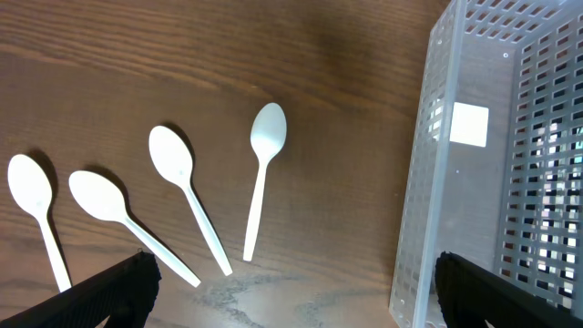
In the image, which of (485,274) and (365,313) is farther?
(365,313)

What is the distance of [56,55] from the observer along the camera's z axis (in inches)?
12.80

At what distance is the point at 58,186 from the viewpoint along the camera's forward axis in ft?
1.012

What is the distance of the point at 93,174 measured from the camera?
0.303m

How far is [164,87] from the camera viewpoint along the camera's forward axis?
0.324m

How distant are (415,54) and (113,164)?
1.168 feet

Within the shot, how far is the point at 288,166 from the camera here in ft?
1.043

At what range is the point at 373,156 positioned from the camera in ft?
1.055

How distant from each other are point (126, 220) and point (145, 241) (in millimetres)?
30

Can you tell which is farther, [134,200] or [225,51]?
[225,51]

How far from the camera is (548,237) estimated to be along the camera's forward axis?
25.9 cm

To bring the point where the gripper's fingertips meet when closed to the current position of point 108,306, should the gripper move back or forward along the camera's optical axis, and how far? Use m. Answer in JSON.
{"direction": "back", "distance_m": 0.023}

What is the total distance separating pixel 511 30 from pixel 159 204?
0.417 meters

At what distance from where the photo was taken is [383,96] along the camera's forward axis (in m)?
0.330

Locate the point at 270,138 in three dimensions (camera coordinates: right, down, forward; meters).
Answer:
(-0.025, -0.028, 0.315)

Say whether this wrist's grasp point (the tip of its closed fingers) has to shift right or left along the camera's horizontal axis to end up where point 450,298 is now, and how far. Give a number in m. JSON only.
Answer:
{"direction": "right", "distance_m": 0.047}

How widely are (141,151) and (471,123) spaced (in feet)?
1.187

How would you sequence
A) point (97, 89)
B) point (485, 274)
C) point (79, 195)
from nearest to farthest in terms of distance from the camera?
point (485, 274)
point (79, 195)
point (97, 89)

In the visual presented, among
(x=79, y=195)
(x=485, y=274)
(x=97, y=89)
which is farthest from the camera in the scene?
(x=97, y=89)

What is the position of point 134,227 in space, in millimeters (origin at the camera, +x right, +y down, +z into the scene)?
(-164, 65, 303)

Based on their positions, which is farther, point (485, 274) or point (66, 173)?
point (66, 173)

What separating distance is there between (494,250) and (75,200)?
446 millimetres

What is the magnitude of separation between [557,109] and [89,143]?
470 millimetres

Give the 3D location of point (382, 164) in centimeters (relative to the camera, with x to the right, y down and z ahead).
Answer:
(9.6, 0.0, 32.1)

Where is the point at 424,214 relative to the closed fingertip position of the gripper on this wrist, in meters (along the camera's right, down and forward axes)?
(0.112, 0.009, 0.156)

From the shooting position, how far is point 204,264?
30.3cm

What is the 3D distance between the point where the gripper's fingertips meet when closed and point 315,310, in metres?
0.238
